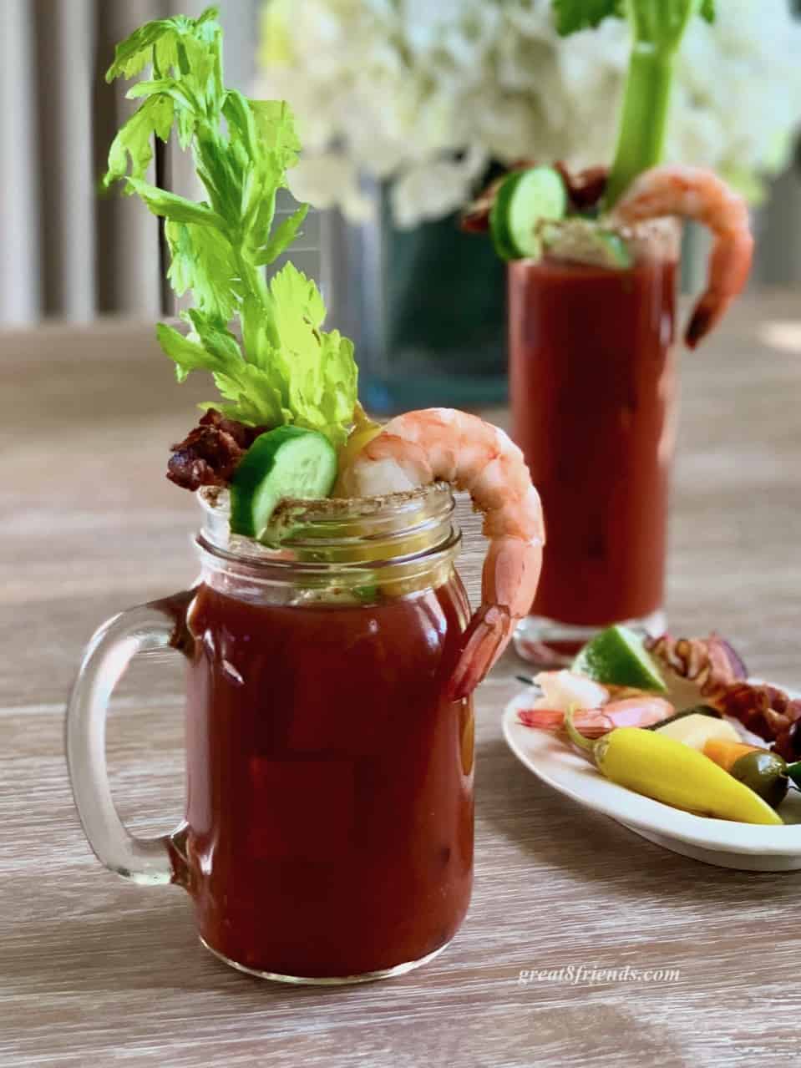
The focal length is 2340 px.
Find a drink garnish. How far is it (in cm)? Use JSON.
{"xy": [230, 235], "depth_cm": 61.0}
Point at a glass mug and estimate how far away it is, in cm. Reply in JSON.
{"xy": [306, 741], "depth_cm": 61.9}
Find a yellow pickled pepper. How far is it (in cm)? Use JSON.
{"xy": [674, 773], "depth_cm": 70.4}
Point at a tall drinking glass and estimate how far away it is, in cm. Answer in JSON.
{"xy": [598, 432], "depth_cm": 86.4}
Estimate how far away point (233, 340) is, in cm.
61.6
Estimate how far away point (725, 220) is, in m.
0.846
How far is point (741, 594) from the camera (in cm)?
96.2
